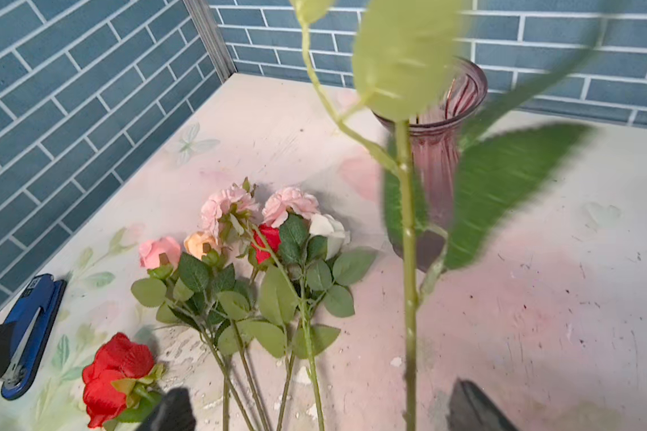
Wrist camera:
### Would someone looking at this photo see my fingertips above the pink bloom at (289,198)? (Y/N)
N.

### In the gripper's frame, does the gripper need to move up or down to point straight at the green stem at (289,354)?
In the gripper frame, pointing straight at the green stem at (289,354) requires the gripper to move down.

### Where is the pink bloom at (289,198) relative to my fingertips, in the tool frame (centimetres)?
The gripper should go 2.9 cm to the left, 15.6 cm down and 38.2 cm forward.

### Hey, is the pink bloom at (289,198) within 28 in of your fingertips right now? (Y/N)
Y.

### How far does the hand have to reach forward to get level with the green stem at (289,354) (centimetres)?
About 24.0 cm, forward only.

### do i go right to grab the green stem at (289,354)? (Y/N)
N.

